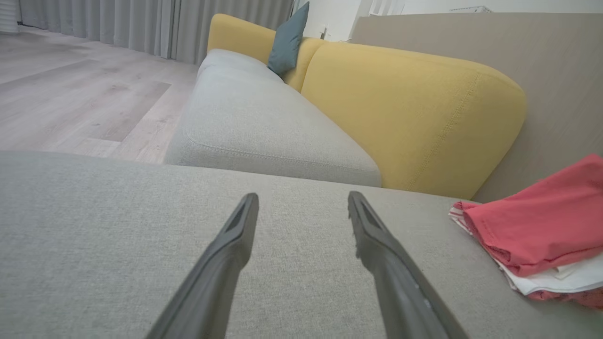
est. distance the surface at (403, 292) to the surface at (323, 197) (centimeters) = 28.5
which farther the surface at (139, 20) vs the surface at (321, 63) = surface at (139, 20)
camera range to the surface at (477, 168) (centimeters) = 64.6
